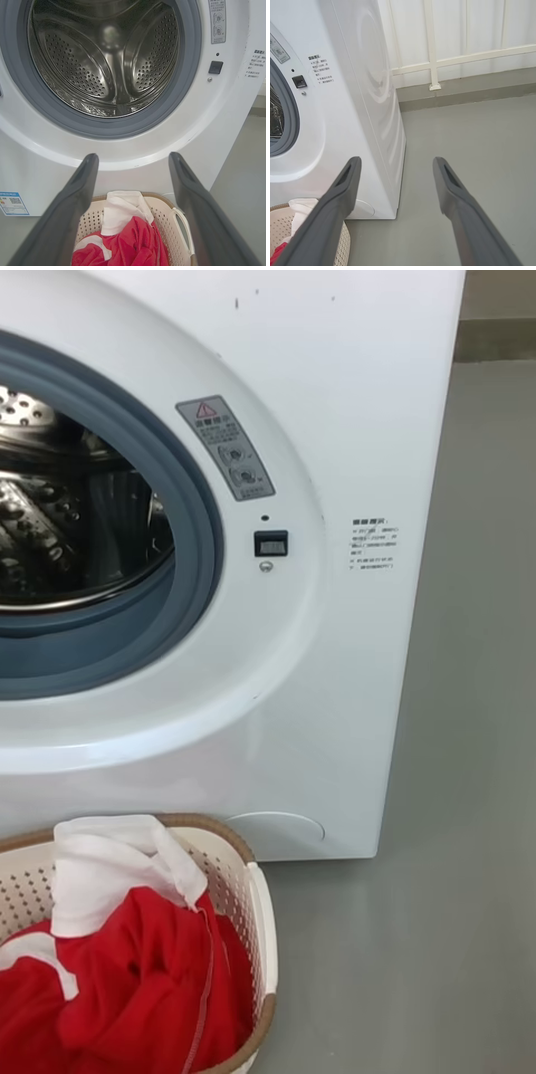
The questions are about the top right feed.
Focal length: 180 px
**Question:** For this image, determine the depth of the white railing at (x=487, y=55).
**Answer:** 107.2 centimeters

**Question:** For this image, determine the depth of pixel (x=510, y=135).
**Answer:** 77.8 centimeters

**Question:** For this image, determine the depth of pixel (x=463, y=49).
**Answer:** 111.0 centimeters

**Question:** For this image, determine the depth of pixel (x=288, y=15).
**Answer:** 25.2 centimeters

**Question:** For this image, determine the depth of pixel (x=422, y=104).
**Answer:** 111.5 centimeters

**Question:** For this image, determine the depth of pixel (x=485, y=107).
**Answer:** 99.9 centimeters

